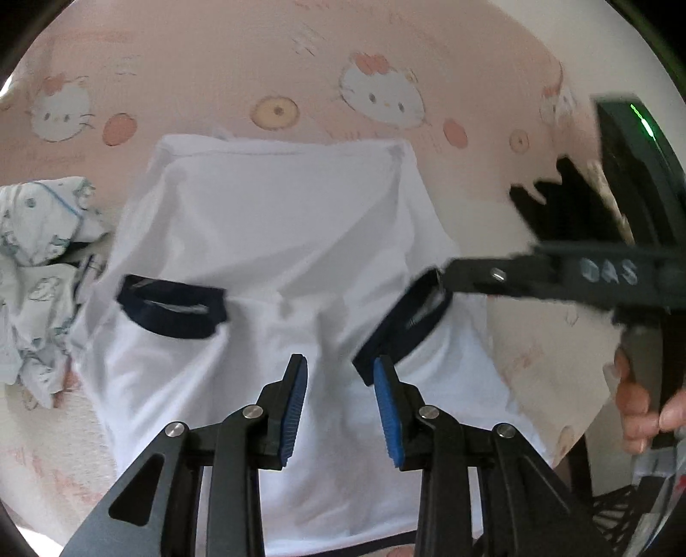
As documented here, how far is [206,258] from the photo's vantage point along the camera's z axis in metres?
0.177

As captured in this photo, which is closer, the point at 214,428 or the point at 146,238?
the point at 214,428

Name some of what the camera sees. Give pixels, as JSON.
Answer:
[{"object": "pink cartoon-cat bedsheet", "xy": [240, 60]}, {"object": "crumpled pale patterned garment", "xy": [39, 266]}, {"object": "black cloth", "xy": [558, 197]}, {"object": "white T-shirt", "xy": [275, 223]}]

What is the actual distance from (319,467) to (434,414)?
0.090 m

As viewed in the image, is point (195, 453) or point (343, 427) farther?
point (343, 427)

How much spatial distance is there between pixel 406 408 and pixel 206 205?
0.709 feet

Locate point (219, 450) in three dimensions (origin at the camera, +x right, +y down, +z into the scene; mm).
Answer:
(-36, 49, 63)

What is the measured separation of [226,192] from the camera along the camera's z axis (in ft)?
0.702

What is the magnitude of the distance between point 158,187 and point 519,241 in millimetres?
458

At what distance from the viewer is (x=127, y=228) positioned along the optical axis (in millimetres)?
170

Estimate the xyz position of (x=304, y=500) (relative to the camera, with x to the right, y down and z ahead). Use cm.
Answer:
(-2.0, 12.2, 11.4)

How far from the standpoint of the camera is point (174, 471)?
50 millimetres

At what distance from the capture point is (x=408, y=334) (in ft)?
0.541

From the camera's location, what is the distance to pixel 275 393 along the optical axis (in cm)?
9.3

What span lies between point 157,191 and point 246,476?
247 mm

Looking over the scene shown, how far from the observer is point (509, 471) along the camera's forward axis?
0.049 meters

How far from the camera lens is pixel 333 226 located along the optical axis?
0.747ft

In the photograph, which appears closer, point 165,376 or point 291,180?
point 165,376
